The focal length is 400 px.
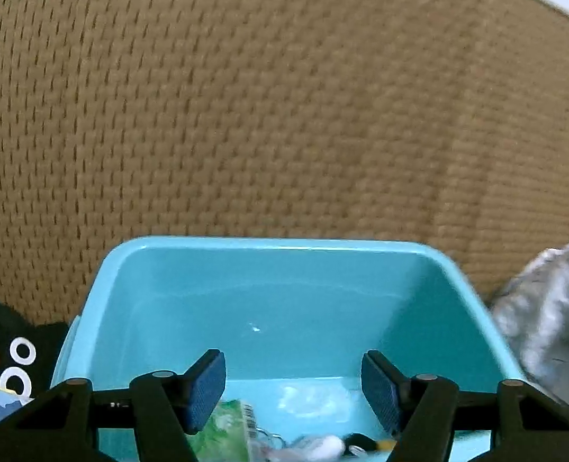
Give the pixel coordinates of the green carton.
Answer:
(222,439)

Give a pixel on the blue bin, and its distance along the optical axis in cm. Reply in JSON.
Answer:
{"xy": [282, 299], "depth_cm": 30.7}

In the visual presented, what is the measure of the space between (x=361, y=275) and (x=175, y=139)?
7.27 inches

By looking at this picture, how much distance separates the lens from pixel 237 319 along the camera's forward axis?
311 mm

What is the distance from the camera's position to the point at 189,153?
31.5cm

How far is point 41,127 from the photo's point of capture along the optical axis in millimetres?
284

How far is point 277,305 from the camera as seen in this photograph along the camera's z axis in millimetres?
309

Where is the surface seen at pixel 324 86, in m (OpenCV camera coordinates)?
(0.032, -0.118, 0.307)

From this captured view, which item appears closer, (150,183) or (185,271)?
(185,271)

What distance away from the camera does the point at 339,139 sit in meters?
0.326

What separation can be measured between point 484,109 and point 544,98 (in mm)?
83

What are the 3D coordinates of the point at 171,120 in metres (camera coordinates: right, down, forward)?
(-0.091, -0.090, 0.302)

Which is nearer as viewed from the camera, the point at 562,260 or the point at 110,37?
the point at 110,37

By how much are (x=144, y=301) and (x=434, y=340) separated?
0.226 metres

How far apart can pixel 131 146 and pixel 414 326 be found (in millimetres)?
280

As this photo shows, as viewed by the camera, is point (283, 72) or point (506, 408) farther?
point (283, 72)

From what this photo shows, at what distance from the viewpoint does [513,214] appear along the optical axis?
0.374 meters

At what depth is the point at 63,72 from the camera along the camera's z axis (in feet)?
0.884

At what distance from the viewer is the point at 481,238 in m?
0.375
